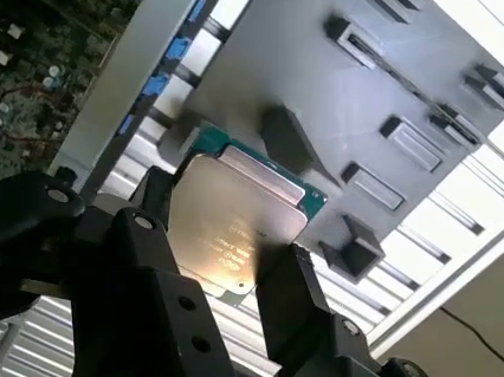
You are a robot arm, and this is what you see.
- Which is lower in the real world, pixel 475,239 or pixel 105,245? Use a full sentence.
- Of pixel 475,239 and pixel 105,245, pixel 475,239 is lower.
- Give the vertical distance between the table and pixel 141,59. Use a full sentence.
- Relative to the table, the height of pixel 141,59 is 17.4 cm.
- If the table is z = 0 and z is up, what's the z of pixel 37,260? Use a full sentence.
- Pixel 37,260 is 29.1 cm above the table.
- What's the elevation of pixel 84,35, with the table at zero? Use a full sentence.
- Relative to the table, the height of pixel 84,35 is 2.4 cm.
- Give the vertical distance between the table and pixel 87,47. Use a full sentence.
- Relative to the table, the height of pixel 87,47 is 2.4 cm.
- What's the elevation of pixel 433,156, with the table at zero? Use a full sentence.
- Measured up from the table, pixel 433,156 is at 1.5 cm.
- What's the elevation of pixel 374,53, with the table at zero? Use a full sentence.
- Measured up from the table, pixel 374,53 is at 3.3 cm.
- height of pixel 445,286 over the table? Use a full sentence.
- Relative to the table, the height of pixel 445,286 is 0.0 cm.
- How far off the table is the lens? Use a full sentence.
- The camera is 37.6 cm above the table.
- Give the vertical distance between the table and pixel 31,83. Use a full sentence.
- Relative to the table, the height of pixel 31,83 is 2.5 cm.
